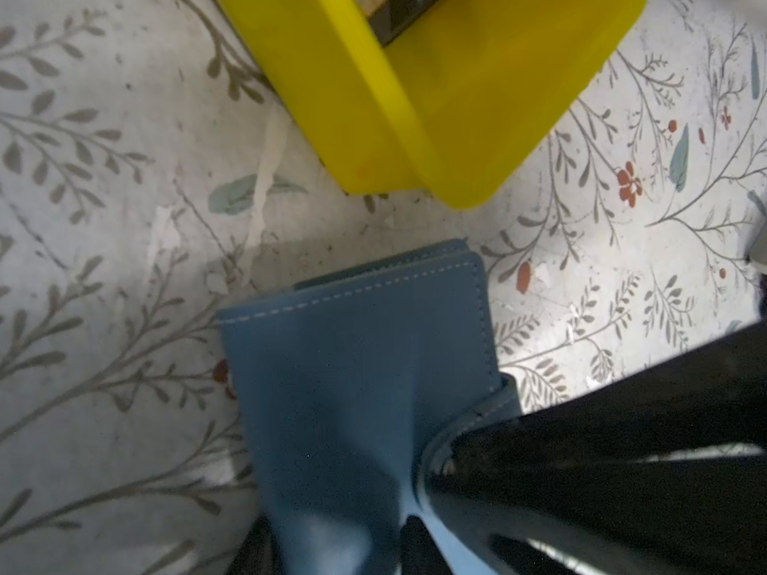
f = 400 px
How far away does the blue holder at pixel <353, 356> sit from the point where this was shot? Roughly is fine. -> That's 0.08 metres.
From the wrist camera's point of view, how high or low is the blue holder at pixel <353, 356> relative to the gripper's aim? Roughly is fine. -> I'd say 0.04 metres up.
